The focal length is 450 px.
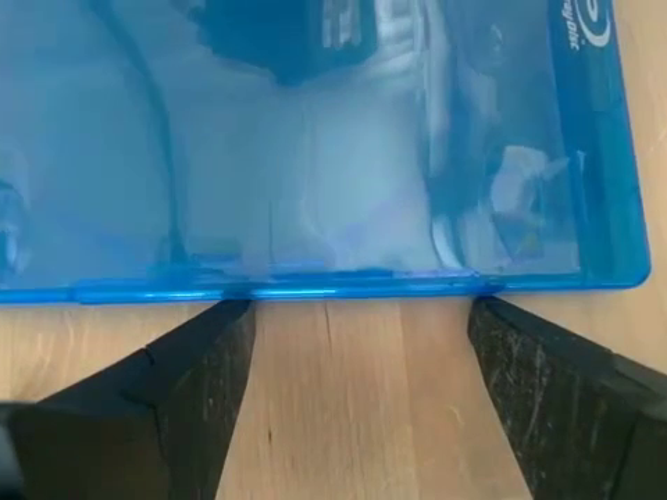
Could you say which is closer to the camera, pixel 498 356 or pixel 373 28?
pixel 498 356

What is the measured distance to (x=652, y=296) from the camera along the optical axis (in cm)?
10.9

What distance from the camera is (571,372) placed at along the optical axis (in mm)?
70

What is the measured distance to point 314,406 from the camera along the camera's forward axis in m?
0.102

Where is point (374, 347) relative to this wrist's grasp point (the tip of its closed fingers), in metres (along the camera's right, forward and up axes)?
(0.002, -0.005, -0.005)

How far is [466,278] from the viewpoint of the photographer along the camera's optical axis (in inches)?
4.12

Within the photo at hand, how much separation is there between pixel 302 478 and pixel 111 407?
0.179ft

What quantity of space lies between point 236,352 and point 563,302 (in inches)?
3.02

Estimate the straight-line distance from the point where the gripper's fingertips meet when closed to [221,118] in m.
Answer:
0.062

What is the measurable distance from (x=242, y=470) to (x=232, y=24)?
0.109 m

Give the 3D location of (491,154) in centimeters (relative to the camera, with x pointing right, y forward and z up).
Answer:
(3.8, 10.9, 2.3)

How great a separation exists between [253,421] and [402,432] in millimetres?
34

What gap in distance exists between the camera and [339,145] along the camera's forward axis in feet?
0.358

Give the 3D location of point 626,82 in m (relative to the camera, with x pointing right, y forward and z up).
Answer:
(0.078, 0.119, 0.044)

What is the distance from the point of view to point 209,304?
0.104m

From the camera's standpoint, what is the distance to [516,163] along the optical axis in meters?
0.109

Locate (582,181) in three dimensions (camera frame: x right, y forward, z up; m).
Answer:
(0.060, 0.108, 0.017)

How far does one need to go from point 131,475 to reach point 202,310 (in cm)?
5.2

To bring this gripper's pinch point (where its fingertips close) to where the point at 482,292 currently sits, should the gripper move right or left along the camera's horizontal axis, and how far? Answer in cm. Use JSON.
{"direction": "right", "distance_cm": 2.7}

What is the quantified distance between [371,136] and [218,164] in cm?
3.8

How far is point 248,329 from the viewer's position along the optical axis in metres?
0.098

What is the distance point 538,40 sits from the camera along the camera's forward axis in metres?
0.115

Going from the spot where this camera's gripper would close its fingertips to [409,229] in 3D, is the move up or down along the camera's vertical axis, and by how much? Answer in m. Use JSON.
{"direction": "up", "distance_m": 0.023}
